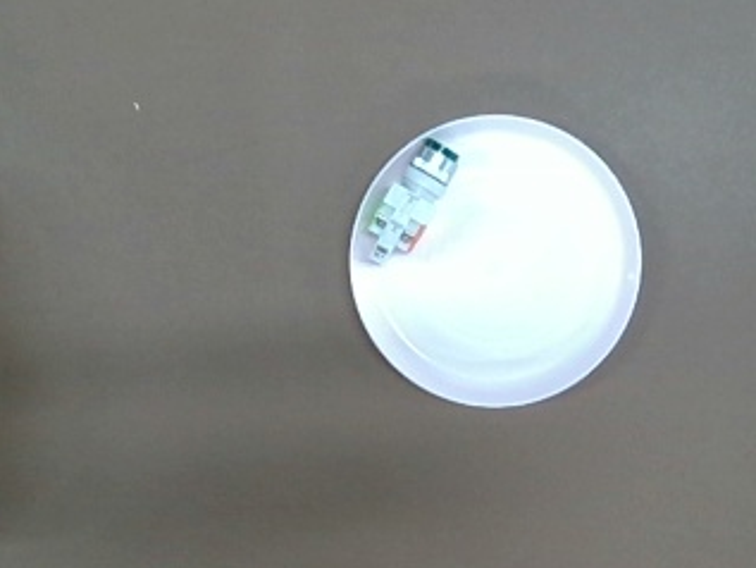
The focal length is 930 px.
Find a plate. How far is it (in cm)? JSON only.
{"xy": [511, 301], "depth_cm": 60.2}
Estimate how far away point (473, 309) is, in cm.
60.4
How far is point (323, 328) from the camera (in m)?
0.61
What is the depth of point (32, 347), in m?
0.62
